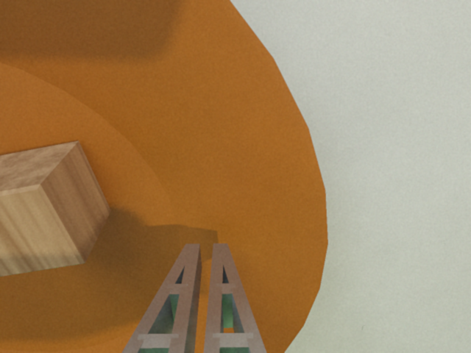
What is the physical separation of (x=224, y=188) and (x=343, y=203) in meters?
0.046

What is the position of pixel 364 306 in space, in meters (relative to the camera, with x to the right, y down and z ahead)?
(0.057, 0.058, 0.155)

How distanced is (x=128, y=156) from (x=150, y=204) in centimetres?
1.9

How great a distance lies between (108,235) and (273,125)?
0.246 feet

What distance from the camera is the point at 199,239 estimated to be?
4.92 inches

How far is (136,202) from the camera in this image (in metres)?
0.120

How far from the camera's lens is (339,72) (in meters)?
0.102

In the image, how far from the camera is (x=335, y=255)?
0.139m

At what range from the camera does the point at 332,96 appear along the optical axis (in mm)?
106

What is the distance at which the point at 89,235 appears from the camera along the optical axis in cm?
10.4

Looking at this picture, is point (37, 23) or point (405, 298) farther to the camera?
point (405, 298)

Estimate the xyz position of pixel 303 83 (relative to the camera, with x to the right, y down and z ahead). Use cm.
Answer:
(2.0, -2.8, 10.4)

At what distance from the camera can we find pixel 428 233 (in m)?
0.134

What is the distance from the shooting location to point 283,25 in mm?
95

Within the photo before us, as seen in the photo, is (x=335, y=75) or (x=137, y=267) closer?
(x=335, y=75)

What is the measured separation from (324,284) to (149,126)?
0.098 metres

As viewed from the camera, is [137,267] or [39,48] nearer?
[39,48]

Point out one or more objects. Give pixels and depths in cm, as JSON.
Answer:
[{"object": "block", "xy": [49, 209], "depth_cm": 8.8}]
